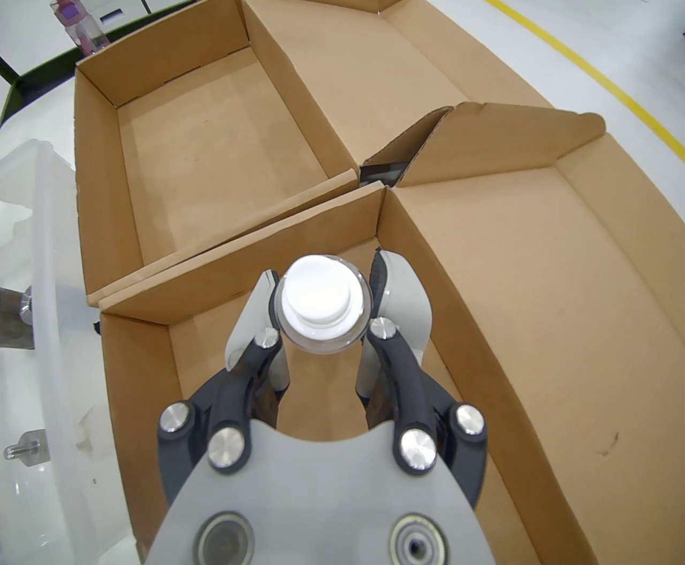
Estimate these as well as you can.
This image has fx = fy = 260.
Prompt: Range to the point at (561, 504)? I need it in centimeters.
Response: roughly 11.4 cm

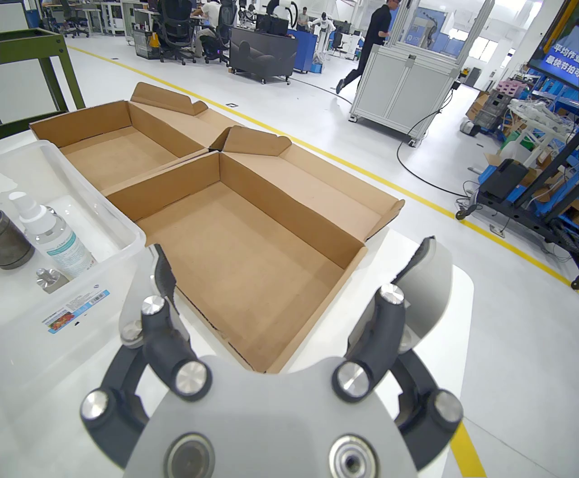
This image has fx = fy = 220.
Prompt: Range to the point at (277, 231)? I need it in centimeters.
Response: roughly 39.9 cm

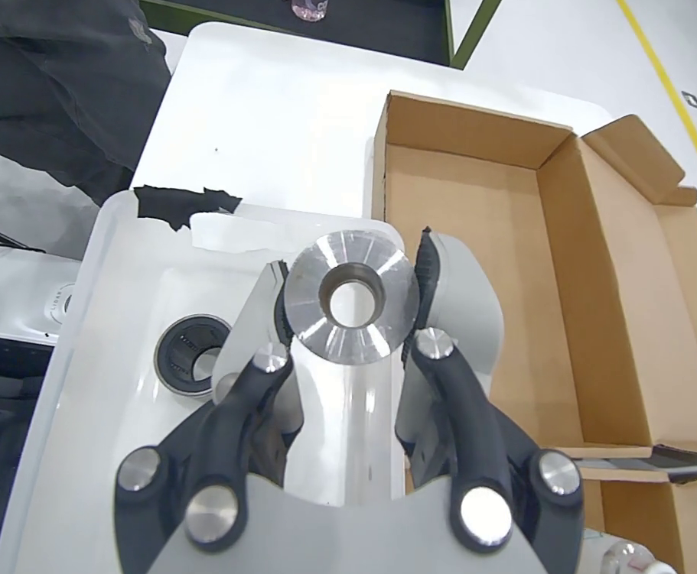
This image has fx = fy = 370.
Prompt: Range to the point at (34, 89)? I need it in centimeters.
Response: roughly 45.9 cm

